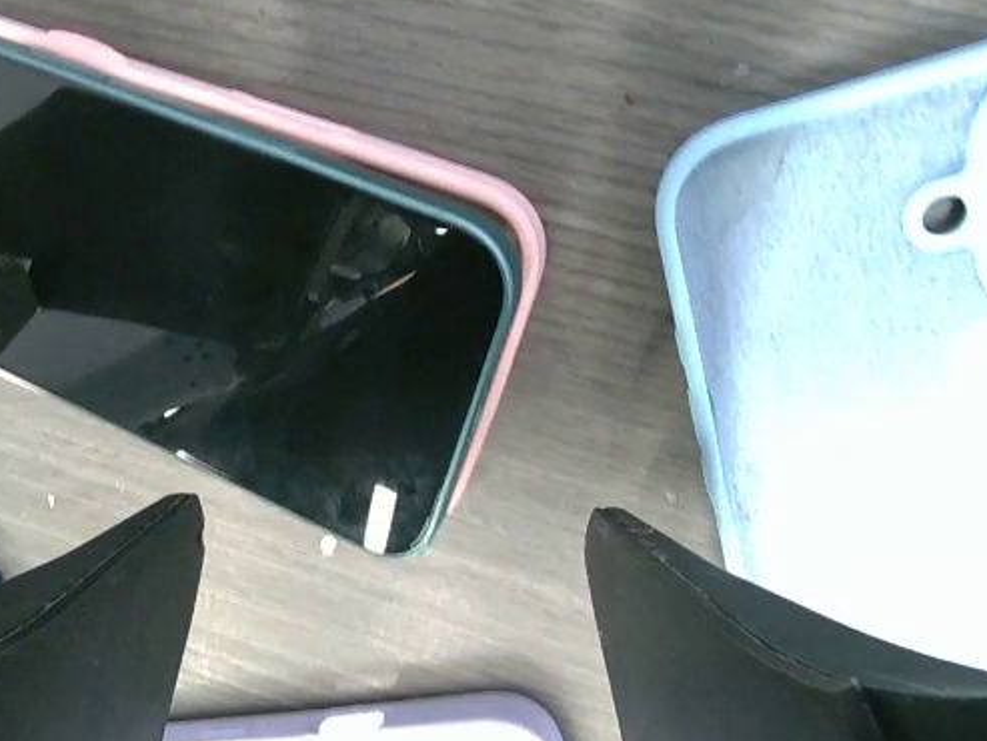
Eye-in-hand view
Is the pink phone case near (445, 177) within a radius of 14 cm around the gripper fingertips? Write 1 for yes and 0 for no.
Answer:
1
